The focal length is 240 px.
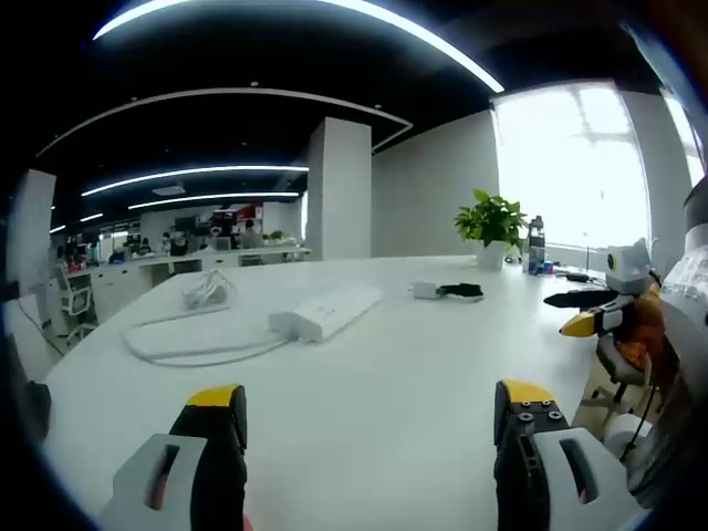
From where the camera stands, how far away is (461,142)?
2448mm

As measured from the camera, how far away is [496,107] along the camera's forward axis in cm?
190.5

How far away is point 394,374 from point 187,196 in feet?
19.76

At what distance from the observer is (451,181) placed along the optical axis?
2702 millimetres

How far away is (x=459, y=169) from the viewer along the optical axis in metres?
2.56

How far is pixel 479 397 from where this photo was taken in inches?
6.08

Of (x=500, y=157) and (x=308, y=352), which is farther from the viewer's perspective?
(x=500, y=157)

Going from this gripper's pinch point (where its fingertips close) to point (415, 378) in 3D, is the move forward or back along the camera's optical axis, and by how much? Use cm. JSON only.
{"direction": "forward", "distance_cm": 6.8}

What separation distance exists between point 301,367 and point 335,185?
338.5cm

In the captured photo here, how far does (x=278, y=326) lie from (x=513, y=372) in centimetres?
28.7

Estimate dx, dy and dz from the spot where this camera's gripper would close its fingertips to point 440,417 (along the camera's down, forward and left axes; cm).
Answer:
(4.9, 1.5, -5.7)

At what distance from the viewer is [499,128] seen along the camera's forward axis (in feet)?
6.47

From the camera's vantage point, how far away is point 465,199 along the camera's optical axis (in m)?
2.58

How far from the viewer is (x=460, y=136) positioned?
2.44 metres

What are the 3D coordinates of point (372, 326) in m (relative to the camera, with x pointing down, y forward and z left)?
(0.070, 0.329, -0.011)

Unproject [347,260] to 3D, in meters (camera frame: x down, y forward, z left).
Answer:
(-0.087, 1.181, 0.084)

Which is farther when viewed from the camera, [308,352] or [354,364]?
[308,352]

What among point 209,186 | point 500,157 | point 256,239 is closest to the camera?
point 500,157

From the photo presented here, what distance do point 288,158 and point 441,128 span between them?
3171 millimetres

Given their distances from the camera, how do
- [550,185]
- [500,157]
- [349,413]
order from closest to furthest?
[349,413], [550,185], [500,157]

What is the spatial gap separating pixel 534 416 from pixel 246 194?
5.94 meters

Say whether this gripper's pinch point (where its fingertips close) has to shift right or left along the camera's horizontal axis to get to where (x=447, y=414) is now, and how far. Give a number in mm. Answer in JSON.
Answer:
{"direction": "right", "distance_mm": 62}

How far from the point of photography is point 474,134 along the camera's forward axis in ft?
7.44

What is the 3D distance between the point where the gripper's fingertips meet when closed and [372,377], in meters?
0.09

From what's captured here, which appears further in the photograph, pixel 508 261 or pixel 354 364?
pixel 508 261

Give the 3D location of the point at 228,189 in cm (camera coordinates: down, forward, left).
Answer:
(-208.6, 459.4, 322.4)

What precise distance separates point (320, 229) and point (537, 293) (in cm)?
312.5
